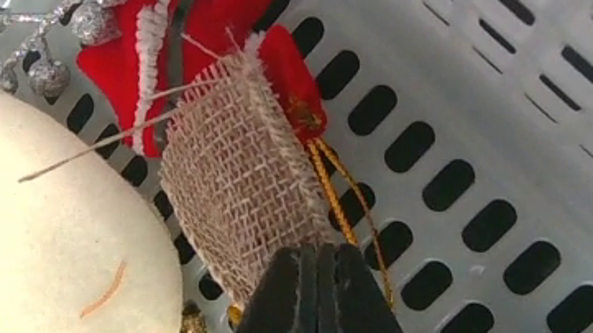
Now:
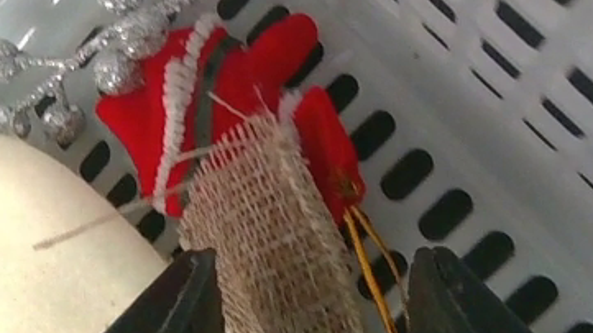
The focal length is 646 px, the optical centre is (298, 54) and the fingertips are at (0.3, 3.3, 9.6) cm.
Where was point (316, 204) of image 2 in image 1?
[285, 133]
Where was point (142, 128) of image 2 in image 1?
[118, 74]
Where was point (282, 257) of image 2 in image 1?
[254, 185]
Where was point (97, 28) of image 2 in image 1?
out of view
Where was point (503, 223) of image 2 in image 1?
[465, 153]
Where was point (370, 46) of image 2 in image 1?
out of view
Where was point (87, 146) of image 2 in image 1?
[73, 100]
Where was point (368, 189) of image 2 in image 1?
[333, 124]
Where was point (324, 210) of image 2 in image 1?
[293, 139]
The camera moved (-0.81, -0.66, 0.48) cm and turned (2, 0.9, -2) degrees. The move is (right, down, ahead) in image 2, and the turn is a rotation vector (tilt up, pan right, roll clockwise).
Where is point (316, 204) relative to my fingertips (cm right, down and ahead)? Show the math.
In image 1: (285, 133)
Lens distortion: small
With the camera's turn undone = (285, 133) rotated by (-2, -0.9, 2) degrees = (272, 155)
Parallax in y = 155 - 204 = -49 px
Pixels from centre = 155 - 54 = 101 px
Depth = (focal length * move down - pixels from centre * move ahead) / parallax = (646 * (-0.66) - 101 * 0.48) / (-49) = (-426.36 - 48.48) / (-49) = -474.84 / (-49) = 9.7 cm
Right of the camera = (x - centre x) * depth / focal length = (316 - 298) * 9.7 / 646 = 0.3 cm
Down from the camera = (y - centre y) * depth / focal length = (204 - 54) * 9.7 / 646 = 2.3 cm
From the fingertips = (right, down, depth) - fingertips = (0.3, 2.3, 9.7) - (0.3, 3.3, 9.6) = (0.0, -1.0, 0.1) cm
If I closed now, would that point be between the fingertips? maybe
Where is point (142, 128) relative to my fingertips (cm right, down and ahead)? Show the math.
In image 1: (118, 74)
Lens distortion: small
With the camera's turn undone = (118, 74) rotated by (-2, -0.9, 2) degrees = (106, 90)
Parallax in y = 90 - 128 = -38 px
Pixels from centre = 90 - 54 = 36 px
Depth = (focal length * move down - pixels from centre * move ahead) / parallax = (646 * (-0.66) - 36 * 0.48) / (-38) = (-426.36 - 17.28) / (-38) = -443.64 / (-38) = 11.7 cm
Right of the camera = (x - centre x) * depth / focal length = (142 - 298) * 11.7 / 646 = -2.8 cm
Down from the camera = (y - centre y) * depth / focal length = (128 - 54) * 11.7 / 646 = 1.3 cm
From the fingertips = (right, down, depth) - fingertips = (-2.8, 1.3, 11.7) - (0.3, 3.3, 9.6) = (-3.1, -2.0, 2.1) cm
If I closed now, would that point be between the fingertips? no
